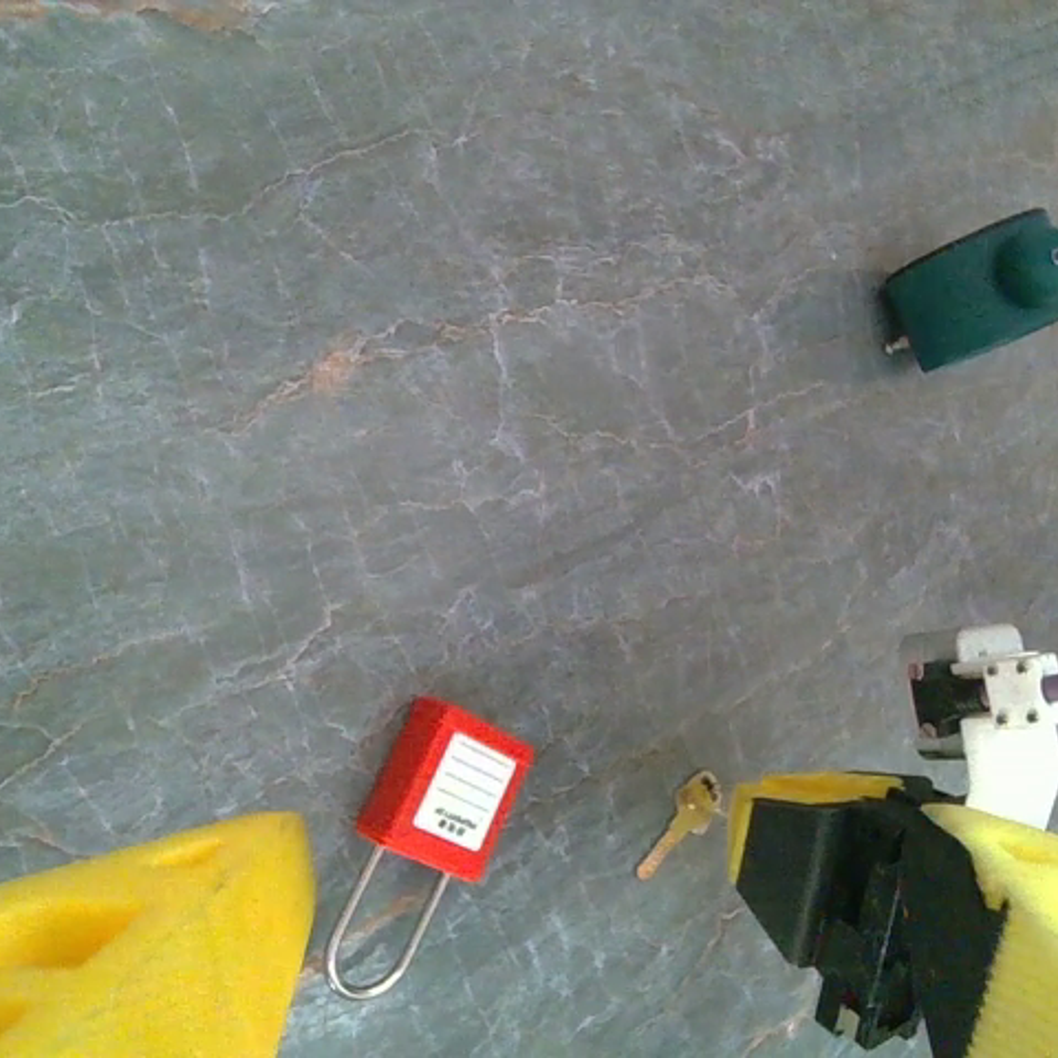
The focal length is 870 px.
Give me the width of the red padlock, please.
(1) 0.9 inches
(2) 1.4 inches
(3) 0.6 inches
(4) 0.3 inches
(2) 1.4 inches
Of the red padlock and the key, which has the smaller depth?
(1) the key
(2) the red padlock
(2) the red padlock
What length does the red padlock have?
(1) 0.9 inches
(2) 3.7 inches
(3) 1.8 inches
(2) 3.7 inches
